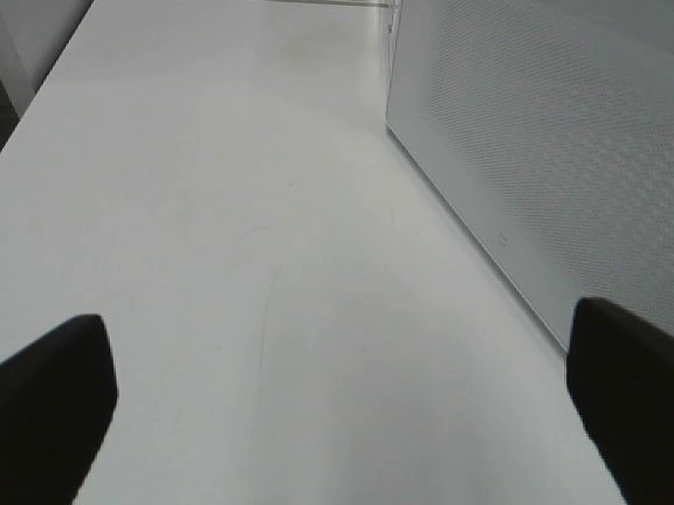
Let me check the distance from the spot at pixel <57, 188> to the spot at pixel <462, 26>. (in inches) Just the number.
13.5
What's the range from the camera to the spot at pixel <462, 26>? (in inches) Just the number.
15.0
Is the spot at pixel <517, 185> at less than 30 inches from the camera? True or false?
true
Guess how far the spot at pixel <145, 458> is from the lens. (in inches) Just the number.
13.6
Farther one, the spot at pixel <57, 188> or the spot at pixel <221, 368>?
spot at pixel <57, 188>
distance camera the spot at pixel <362, 444>
(in inches) Just the number.
14.0
